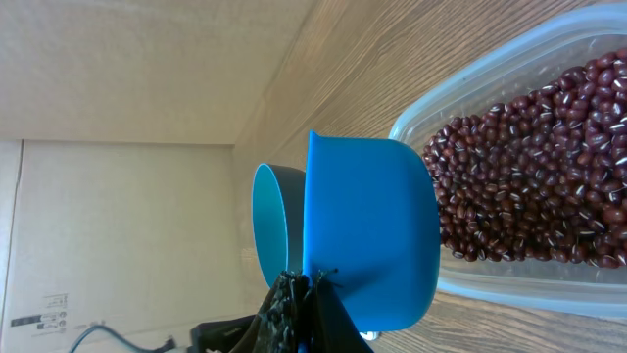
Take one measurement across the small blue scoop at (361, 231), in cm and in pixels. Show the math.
Actual size ~ 4.7 cm
Opposite edges: (304, 230), (438, 234)
Size in the image = sqrt((438 - 304)**2 + (234 - 230)**2) = 134 px
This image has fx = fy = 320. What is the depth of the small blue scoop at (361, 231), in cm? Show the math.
Depth = focal length * actual size / size in the image = 320 * 4.7 / 134 = 11.2 cm
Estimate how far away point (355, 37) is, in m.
0.389
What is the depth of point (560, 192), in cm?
16.1
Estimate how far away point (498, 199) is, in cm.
18.9
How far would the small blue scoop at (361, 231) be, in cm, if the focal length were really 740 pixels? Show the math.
Depth = focal length * actual size / size in the image = 740 * 4.7 / 134 = 26.0 cm
